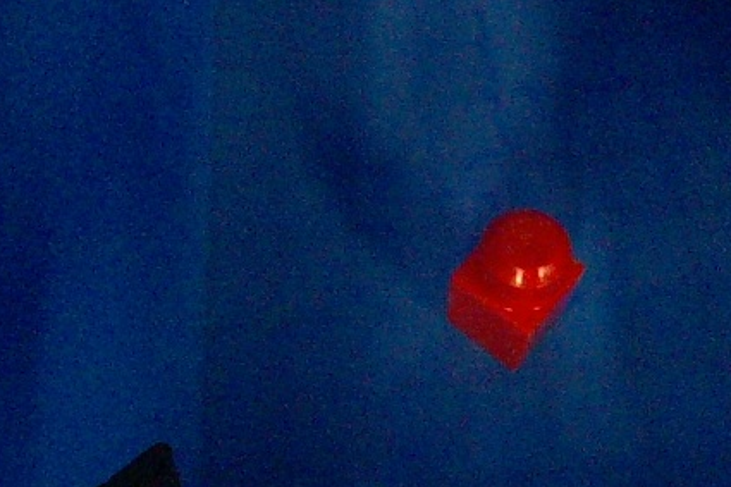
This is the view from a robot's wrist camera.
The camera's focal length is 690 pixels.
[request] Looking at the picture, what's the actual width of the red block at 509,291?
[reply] roughly 0.034 metres
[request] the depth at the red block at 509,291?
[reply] I'd say 0.216 metres.
